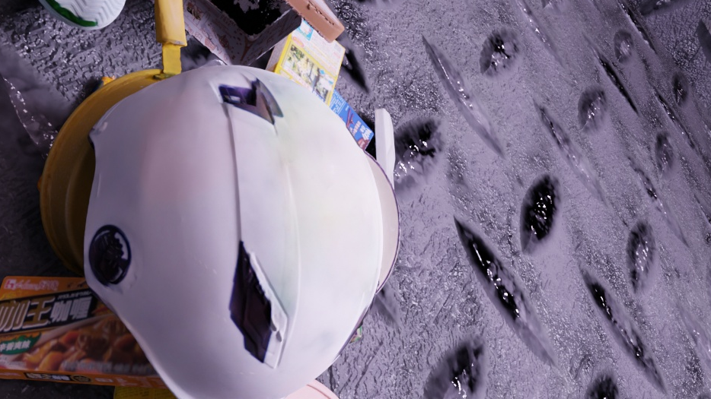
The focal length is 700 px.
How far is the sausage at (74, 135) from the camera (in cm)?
66.5
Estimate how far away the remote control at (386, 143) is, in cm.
95.5
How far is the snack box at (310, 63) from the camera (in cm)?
88.6
